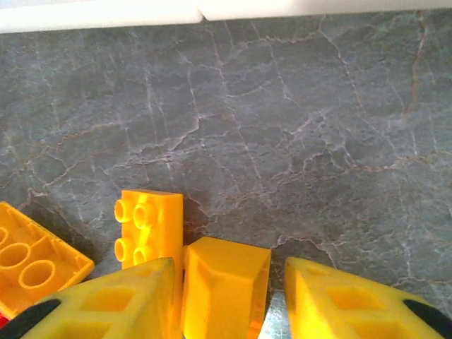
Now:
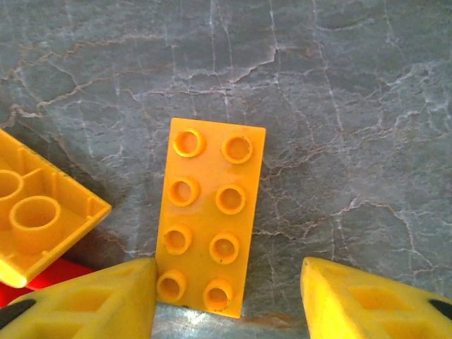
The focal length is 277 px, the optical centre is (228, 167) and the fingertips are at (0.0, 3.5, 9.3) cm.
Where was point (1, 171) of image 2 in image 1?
[15, 244]
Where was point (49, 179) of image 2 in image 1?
[49, 245]
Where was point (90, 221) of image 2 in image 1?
[75, 276]
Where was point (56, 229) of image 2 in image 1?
[51, 285]
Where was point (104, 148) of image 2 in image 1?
[89, 214]
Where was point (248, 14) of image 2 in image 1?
[175, 94]
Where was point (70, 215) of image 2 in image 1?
[63, 272]
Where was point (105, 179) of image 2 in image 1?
[93, 238]
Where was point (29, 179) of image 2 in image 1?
[35, 247]
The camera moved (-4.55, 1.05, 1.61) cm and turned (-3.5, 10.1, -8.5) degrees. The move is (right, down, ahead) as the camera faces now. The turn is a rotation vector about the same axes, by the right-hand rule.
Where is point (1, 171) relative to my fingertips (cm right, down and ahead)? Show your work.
Match in image 1: (15, 244)
Lens distortion: small
Corrected for the turn = (15, 244) rotated by (3.5, -10.1, 8.5) degrees = (-82, 197)
Shift in x = -82 - 1 = -83 px
Pixels from centre = -82 - 228 = -310 px
Depth = (focal length * move right - pixels from centre * move ahead) / shift = (277 * (-4.55) - (-310) * 1.61) / (-83) = (-1260.35 - (-499.1)) / (-83) = -761.25 / (-83) = 9.2 cm
Right of the camera = (x - centre x) * depth / focal length = (1 - 228) * 9.2 / 277 = -7.5 cm
Down from the camera = (y - centre y) * depth / focal length = (171 - 167) * 9.2 / 277 = 0.1 cm
From the fingertips = (right, down, depth) - fingertips = (-7.5, 0.1, 9.2) - (0.0, 3.5, 9.3) = (-7.5, -3.4, -0.1) cm
Between the fingers? no
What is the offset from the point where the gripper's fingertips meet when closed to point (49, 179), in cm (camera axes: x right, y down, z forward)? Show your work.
Match in image 1: (49, 245)
Lens distortion: small
Corrected for the turn = (49, 245) rotated by (3.5, -10.1, 8.5) degrees = (-37, 203)
Shift in x = -37 - 49 = -86 px
Pixels from centre = -37 - 228 = -265 px
Depth = (focal length * move right - pixels from centre * move ahead) / shift = (277 * (-4.55) - (-265) * 1.61) / (-86) = (-1260.35 - (-426.65)) / (-86) = -833.7 / (-86) = 9.7 cm
Right of the camera = (x - centre x) * depth / focal length = (49 - 228) * 9.7 / 277 = -6.3 cm
Down from the camera = (y - centre y) * depth / focal length = (179 - 167) * 9.7 / 277 = 0.4 cm
From the fingertips = (right, down, depth) - fingertips = (-6.3, 0.4, 9.7) - (0.0, 3.5, 9.3) = (-6.3, -3.1, 0.4) cm
Between the fingers? no
